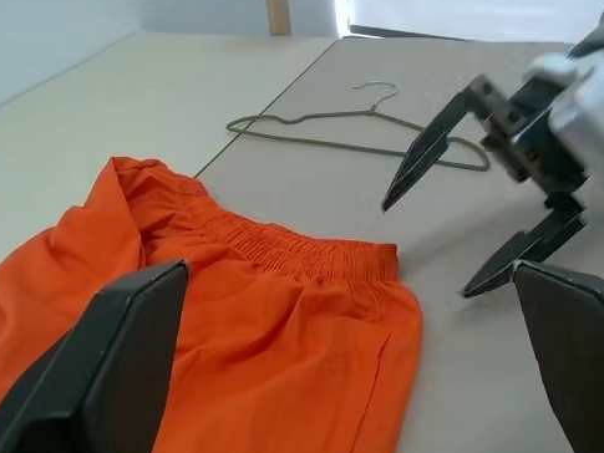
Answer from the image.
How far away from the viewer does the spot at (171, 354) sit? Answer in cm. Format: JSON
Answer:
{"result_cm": 9.2}
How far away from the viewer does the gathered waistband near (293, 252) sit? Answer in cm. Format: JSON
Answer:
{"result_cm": 34.6}
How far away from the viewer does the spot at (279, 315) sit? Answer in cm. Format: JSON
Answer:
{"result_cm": 29.5}
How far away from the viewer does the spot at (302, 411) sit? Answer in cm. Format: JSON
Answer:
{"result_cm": 24.3}
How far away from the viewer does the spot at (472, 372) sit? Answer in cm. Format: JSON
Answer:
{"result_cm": 26.2}
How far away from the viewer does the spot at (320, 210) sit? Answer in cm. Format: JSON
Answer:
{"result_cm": 40.8}
